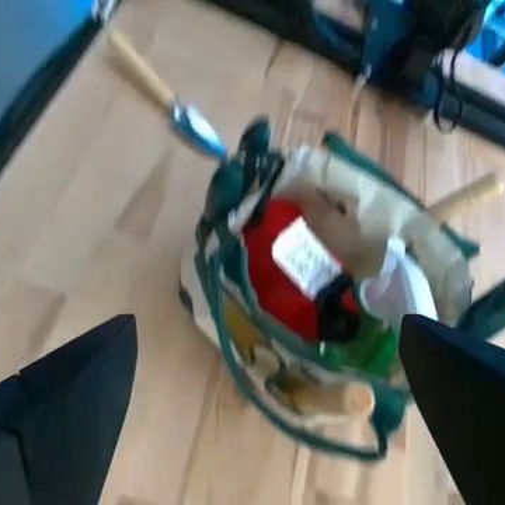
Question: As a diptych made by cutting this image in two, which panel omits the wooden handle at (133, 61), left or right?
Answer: Right.

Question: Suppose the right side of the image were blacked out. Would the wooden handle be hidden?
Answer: No.

